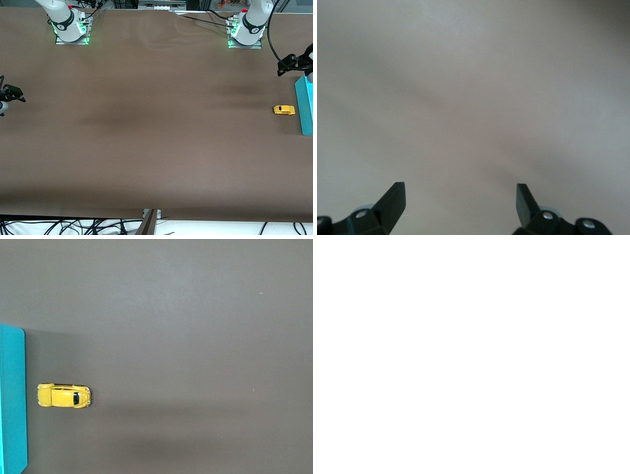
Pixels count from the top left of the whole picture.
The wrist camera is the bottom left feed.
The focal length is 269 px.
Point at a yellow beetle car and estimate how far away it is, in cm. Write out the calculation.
Location: (64, 395)
Edge pixels: (37, 394), (90, 397)
Span in pixels = √((90 - 37)² + (397 - 394)²) = 53 px
True span ≈ 10.3 cm
Depth = focal length × true span / span in pixels = 269 × 10.3 / 53 = 52.3 cm
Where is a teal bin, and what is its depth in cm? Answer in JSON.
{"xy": [13, 405], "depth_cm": 49.9}
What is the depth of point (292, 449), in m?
0.590
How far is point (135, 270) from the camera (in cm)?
50.7
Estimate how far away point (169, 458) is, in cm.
59.2
